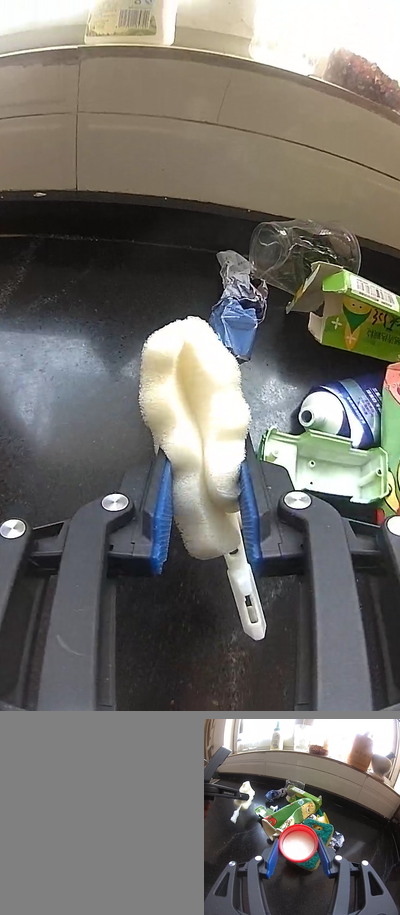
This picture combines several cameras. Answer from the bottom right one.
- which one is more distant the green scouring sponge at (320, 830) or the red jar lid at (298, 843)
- I'd go with the green scouring sponge.
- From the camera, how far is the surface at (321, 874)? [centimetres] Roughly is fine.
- 17 cm, roughly.
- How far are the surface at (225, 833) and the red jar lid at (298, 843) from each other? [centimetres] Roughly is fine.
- My estimate is 22 cm.
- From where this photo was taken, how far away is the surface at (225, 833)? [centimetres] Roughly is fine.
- 19 cm or so.
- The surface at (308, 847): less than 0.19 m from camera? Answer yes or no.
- Yes.
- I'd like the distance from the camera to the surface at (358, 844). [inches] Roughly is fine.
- Maybe 9 in.
